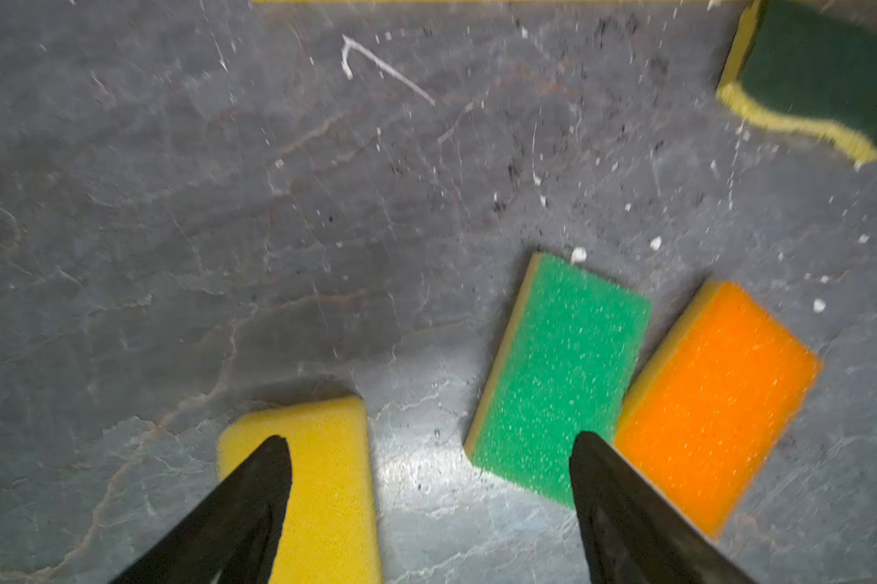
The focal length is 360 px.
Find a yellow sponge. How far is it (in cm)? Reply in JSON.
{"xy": [327, 558], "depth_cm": 17.2}
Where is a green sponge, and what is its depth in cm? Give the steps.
Position in the image: (567, 355)
Endpoints: (496, 357), (621, 402)
Apparent size = sqrt((621 - 496)^2 + (402 - 357)^2) = 133 px
Actual size ≈ 7.0 cm
Depth = focal length * actual size / apparent size = 360 * 7.0 / 133 = 18.9 cm
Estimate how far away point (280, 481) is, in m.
0.09
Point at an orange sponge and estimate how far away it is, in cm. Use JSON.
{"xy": [721, 386], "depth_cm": 20.1}
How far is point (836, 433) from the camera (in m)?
0.22
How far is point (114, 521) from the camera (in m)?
0.19
